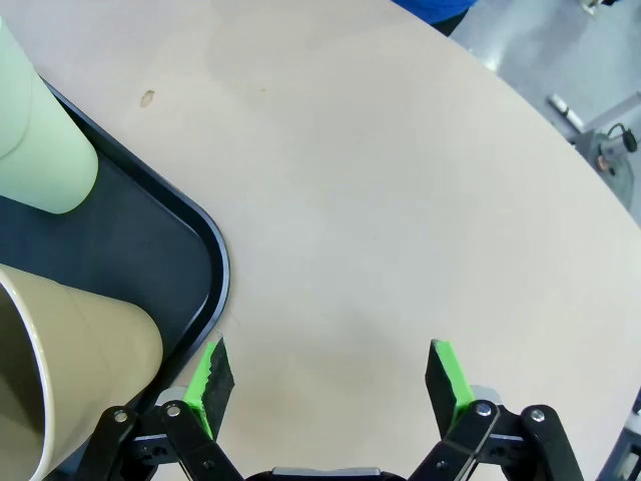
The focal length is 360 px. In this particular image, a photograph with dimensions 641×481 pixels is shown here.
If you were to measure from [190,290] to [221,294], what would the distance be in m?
0.02

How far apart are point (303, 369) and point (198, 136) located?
188mm

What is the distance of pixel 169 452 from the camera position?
0.09 metres

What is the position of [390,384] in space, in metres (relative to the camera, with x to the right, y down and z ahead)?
(0.049, 0.095, 0.249)

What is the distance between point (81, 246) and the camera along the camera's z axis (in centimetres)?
23.1

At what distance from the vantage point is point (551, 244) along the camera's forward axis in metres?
0.29

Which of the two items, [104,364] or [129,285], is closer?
[104,364]

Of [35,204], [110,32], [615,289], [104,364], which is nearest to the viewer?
[104,364]

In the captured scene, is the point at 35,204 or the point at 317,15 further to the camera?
the point at 317,15

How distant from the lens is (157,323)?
9.06 inches

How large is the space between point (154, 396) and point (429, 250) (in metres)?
0.23

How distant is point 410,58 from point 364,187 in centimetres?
14.2

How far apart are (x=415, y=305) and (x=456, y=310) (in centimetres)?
3.5

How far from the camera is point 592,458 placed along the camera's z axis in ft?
0.87

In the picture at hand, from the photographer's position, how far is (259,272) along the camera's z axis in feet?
0.82

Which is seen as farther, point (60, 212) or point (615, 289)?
point (615, 289)

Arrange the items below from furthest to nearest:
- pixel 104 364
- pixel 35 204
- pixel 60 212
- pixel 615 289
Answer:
pixel 615 289
pixel 60 212
pixel 35 204
pixel 104 364

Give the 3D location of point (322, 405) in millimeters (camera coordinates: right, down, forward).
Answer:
(-1, 107, 241)

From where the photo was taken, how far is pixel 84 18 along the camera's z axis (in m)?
0.26

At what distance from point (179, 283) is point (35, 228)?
139 millimetres

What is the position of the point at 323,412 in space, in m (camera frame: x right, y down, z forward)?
(0.000, 0.112, 0.240)

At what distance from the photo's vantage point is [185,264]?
0.784 feet

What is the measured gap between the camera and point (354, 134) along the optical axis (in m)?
0.28
